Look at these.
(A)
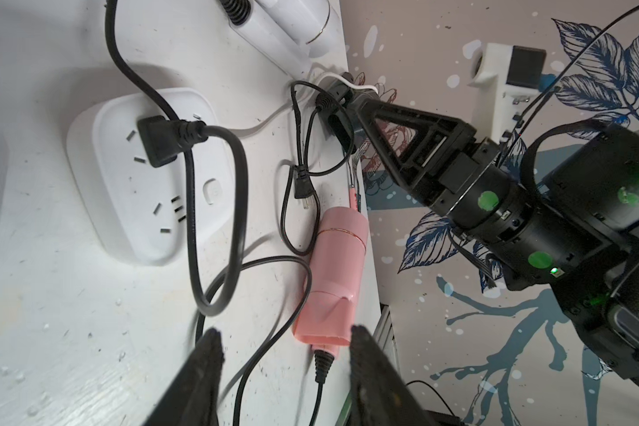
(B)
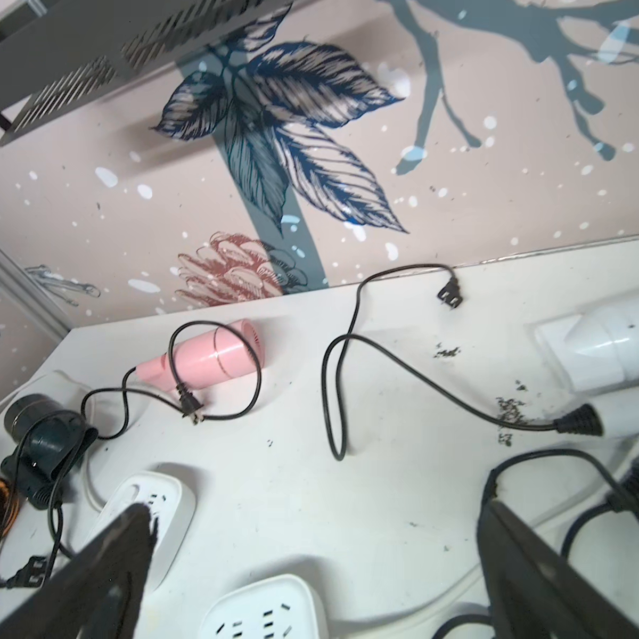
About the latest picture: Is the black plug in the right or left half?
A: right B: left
A
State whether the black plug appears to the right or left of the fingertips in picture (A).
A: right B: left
B
